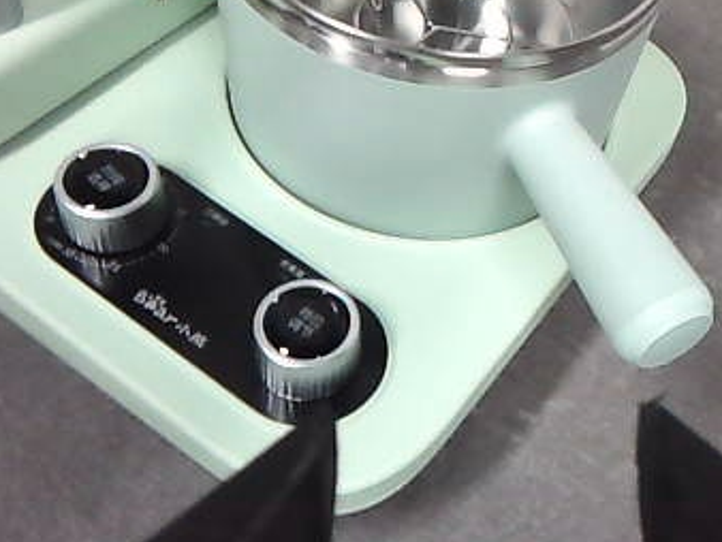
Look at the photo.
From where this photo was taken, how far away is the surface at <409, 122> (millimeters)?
I'd say 296 mm.
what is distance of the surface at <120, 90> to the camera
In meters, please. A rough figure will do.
Depth: 0.38 m.
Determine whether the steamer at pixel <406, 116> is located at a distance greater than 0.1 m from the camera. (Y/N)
Y.
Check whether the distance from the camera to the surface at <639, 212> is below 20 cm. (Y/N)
N.
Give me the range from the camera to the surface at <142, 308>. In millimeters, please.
The surface at <142, 308> sits about 326 mm away.
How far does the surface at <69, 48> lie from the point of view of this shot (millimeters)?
The camera is 356 mm from the surface at <69, 48>.
